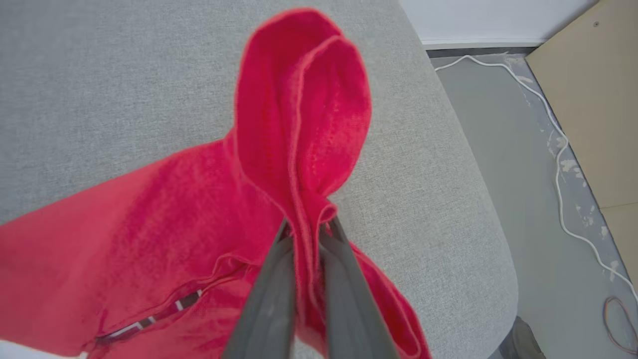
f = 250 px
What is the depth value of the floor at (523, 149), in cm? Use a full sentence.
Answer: The z-distance from the camera to the floor at (523, 149) is 68.6 centimetres.
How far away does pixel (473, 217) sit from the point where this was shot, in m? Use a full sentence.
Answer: In camera coordinates, pixel (473, 217) has a depth of 0.236 metres.
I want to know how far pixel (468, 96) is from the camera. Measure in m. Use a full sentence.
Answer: Pixel (468, 96) appears at a camera distance of 0.702 metres.
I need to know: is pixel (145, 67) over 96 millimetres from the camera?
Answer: Yes
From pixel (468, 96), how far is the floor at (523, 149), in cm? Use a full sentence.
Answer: Measured point to point, pixel (468, 96) and the floor at (523, 149) are 21.9 centimetres apart.
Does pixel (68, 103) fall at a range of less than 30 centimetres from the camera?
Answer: Yes
